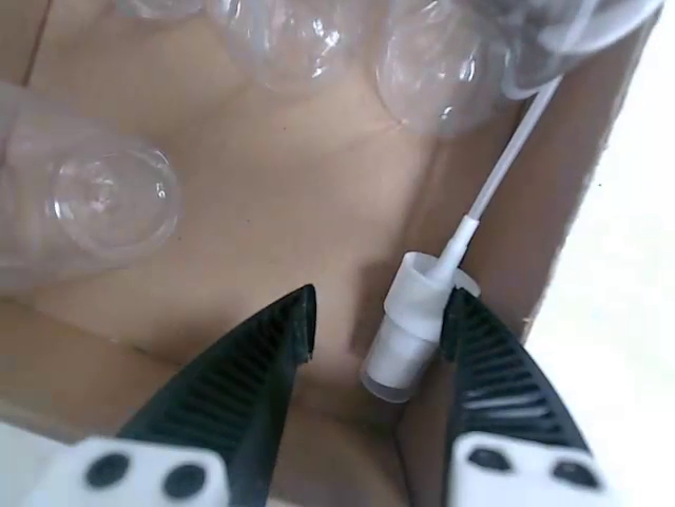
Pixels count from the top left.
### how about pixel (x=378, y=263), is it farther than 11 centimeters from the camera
yes

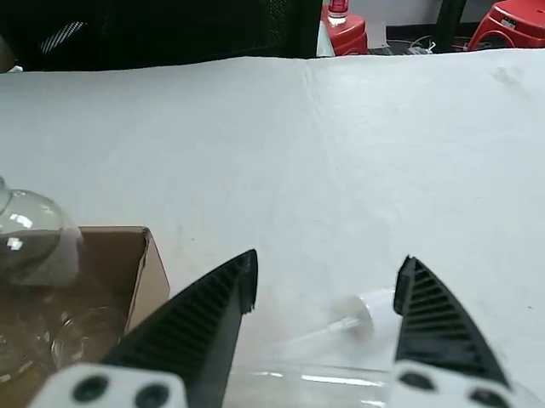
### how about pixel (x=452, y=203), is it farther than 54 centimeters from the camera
no

